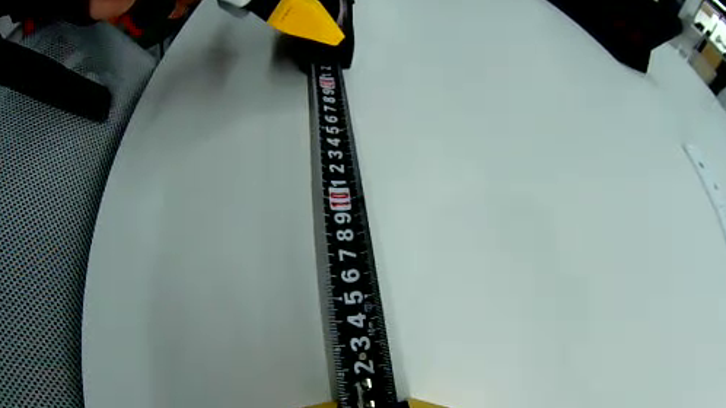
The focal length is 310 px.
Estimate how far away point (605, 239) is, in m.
0.147
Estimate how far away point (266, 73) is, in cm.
19.6
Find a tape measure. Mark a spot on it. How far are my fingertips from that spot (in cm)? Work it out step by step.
Where the fingertips would meet: pixel (382, 388), depth: about 12.5 cm
Tape measure: pixel (357, 340), depth: about 11.4 cm
Ahead = object depth - fingertip depth = 11.4 - 12.5 = -1.1 cm
Right of the fingertips: about -1.0 cm
Down from the fingertips: about -2.6 cm
Distance = sqrt(ahead^2 + right^2 + down^2) = sqrt((-1.1)^2 + (-1.0)^2 + (-2.6)^2) = 3.0 cm
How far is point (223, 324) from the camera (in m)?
0.131
